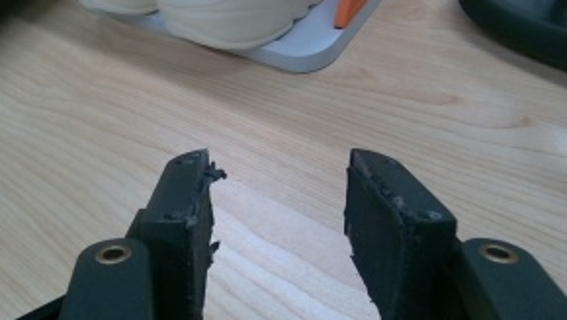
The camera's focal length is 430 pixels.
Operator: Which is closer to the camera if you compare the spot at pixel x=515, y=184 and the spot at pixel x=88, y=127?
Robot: The spot at pixel x=515, y=184
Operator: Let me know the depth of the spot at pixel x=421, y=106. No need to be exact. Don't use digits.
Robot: Nine inches
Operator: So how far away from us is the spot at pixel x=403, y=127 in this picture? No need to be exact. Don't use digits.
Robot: Nine inches
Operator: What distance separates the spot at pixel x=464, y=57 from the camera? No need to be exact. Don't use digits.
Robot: Nine inches
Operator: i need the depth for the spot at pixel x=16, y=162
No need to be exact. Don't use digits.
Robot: Ten inches
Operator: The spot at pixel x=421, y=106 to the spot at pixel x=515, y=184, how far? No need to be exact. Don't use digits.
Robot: Two inches
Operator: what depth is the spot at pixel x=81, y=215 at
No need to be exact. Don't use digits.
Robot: Nine inches
